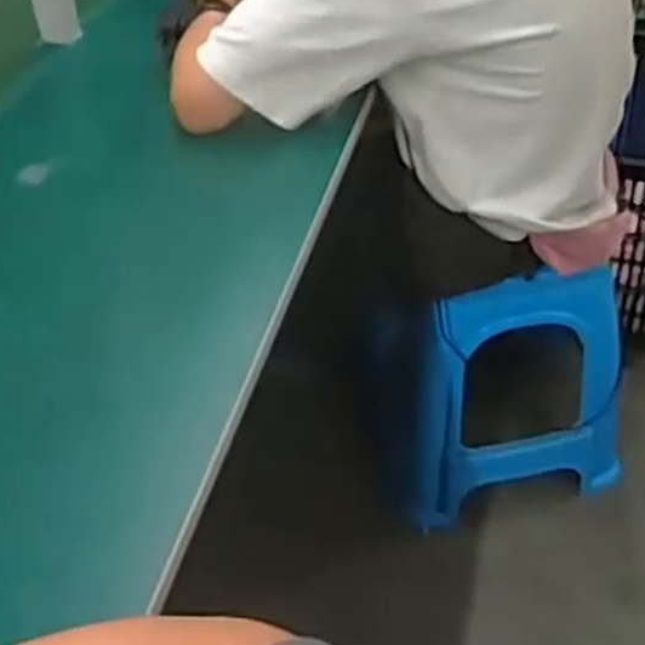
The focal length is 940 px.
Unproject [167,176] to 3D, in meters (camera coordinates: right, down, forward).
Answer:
(-0.163, -0.155, 0.987)

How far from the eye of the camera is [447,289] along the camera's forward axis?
1231mm

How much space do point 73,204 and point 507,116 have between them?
1.549ft

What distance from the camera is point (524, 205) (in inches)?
43.04

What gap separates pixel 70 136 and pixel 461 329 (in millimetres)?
579

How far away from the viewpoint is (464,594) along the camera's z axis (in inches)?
55.35

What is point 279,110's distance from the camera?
3.190ft

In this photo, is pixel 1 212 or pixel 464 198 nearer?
pixel 1 212

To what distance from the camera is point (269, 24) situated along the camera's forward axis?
92.4 cm

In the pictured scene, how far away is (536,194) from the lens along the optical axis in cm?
109.0

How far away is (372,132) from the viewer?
115.8cm

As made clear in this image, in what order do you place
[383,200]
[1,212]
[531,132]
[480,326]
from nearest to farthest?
[1,212] → [531,132] → [383,200] → [480,326]

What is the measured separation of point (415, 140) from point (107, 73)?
38.1 cm

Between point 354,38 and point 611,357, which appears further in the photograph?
point 611,357

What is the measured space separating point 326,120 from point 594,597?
0.882 meters

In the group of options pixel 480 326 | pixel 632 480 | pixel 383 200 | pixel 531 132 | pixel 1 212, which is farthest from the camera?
pixel 632 480

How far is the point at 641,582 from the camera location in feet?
4.997

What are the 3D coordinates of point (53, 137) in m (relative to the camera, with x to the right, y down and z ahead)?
(-0.292, -0.202, 1.017)

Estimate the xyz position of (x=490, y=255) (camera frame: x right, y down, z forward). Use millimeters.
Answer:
(211, -85, 1177)

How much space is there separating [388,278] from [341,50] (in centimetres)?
36.4

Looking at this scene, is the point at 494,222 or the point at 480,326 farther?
the point at 480,326

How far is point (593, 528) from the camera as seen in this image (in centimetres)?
149.6

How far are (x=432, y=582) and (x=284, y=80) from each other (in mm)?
795
